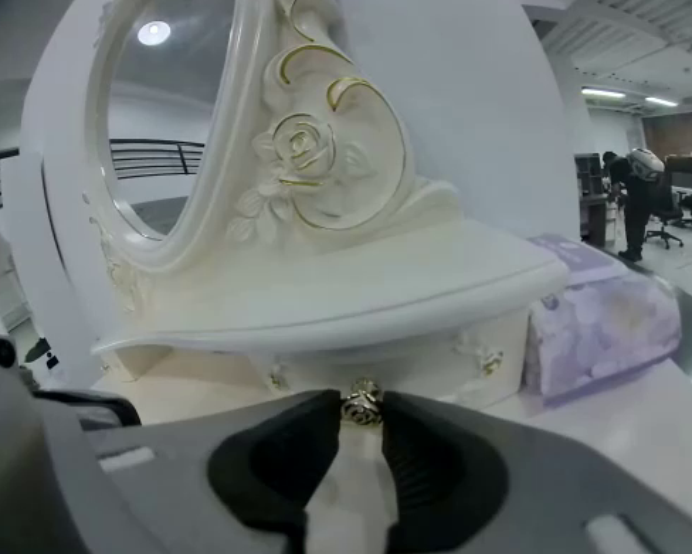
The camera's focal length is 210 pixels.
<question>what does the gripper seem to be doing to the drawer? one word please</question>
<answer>opening</answer>
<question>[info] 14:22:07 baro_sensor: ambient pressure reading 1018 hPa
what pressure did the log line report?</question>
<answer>the log reported an ambient pressure of 1018 hPa.</answer>
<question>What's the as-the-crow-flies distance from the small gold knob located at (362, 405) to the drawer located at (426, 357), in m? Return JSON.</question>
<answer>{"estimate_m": 0.041}</answer>
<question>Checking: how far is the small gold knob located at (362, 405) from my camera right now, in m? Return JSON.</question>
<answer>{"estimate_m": 0.099}</answer>
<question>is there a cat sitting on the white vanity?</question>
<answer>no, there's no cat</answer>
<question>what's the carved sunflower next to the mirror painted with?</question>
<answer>it's a carved rose, with gold trim</answer>
